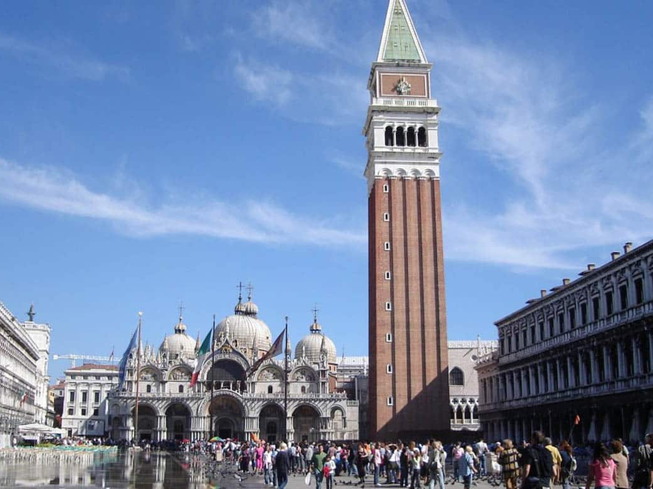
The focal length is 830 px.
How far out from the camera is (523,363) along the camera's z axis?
56.9m

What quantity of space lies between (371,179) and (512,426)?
2136 centimetres

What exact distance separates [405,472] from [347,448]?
14055 mm

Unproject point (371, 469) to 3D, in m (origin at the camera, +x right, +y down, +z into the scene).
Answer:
(2.02, 10.20, 37.51)

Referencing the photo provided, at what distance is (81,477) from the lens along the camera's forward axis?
28.5 metres

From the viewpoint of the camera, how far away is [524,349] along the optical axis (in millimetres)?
57119

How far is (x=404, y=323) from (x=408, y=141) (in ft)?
47.6

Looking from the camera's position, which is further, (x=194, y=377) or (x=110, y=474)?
(x=194, y=377)

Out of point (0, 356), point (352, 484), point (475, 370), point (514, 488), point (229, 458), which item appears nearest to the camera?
point (514, 488)

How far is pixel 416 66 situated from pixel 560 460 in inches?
2041

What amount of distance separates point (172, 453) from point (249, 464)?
26893mm

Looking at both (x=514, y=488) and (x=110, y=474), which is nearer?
(x=514, y=488)

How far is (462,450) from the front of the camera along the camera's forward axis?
26.3m

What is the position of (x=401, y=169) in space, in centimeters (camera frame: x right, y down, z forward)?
(569, -567, 6293)

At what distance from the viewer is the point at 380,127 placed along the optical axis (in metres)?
64.0

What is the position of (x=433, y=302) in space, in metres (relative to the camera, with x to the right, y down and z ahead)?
(7.77, 4.18, 60.24)

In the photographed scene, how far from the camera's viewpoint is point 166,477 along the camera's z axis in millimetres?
29835

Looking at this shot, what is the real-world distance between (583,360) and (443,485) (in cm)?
2693

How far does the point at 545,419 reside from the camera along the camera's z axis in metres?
52.7

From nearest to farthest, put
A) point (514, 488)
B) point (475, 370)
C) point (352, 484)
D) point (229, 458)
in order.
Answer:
1. point (514, 488)
2. point (352, 484)
3. point (229, 458)
4. point (475, 370)

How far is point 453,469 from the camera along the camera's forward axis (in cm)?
3347

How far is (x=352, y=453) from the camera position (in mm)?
35702

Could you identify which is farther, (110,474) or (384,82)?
(384,82)
